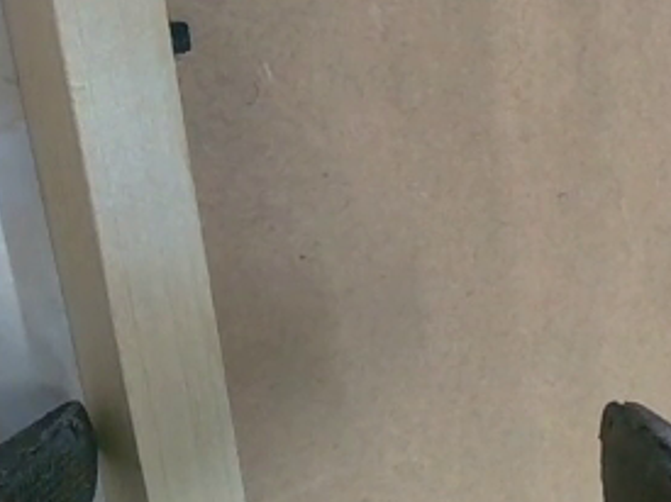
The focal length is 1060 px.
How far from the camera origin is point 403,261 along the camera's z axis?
176 mm

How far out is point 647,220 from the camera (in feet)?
0.717

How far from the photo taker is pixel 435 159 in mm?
178

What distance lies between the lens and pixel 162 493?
147mm

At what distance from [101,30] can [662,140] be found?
12.9 cm

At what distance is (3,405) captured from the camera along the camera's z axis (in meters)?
0.143

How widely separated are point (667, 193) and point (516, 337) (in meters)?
0.052

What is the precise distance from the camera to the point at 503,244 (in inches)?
7.55

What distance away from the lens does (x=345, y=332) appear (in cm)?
17.1

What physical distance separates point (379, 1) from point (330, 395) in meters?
0.063

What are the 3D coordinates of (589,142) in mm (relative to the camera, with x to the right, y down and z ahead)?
(48, -21, 202)

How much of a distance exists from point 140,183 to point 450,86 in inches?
2.48

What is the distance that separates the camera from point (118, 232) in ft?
0.449

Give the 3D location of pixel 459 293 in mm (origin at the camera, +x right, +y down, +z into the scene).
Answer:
(22, 8, 186)

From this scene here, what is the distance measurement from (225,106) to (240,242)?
2.0 cm

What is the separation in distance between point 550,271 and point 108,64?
10.1 centimetres

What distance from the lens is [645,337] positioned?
0.734 feet

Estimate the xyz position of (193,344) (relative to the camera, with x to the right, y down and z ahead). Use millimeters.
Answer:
(-20, 13, 146)
